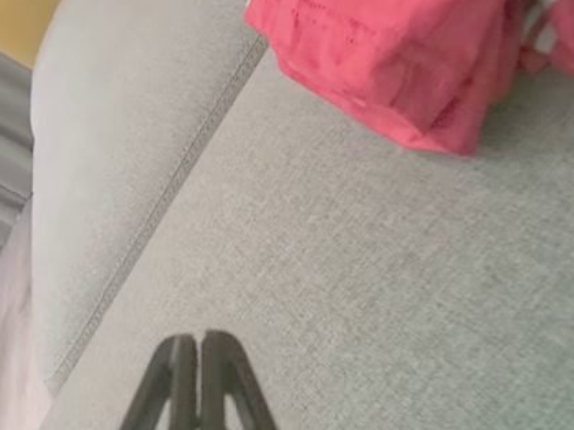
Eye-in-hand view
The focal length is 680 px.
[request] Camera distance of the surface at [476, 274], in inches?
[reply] 7.2 in
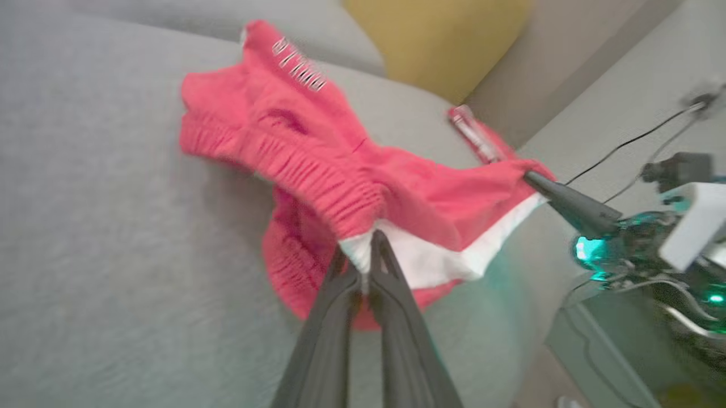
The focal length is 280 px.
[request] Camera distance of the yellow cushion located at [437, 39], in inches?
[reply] 26.4 in
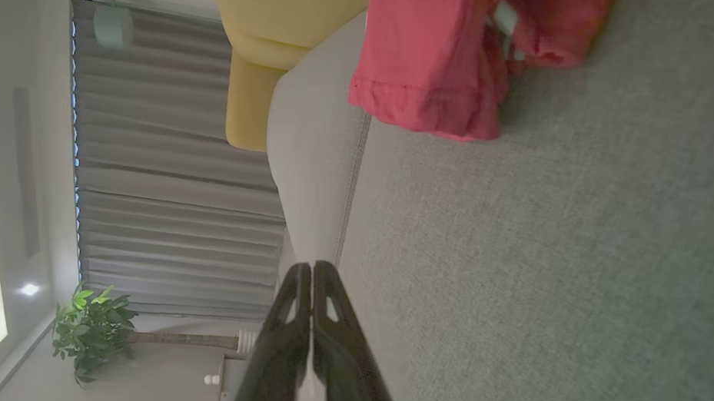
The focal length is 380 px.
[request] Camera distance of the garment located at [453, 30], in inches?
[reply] 5.9 in
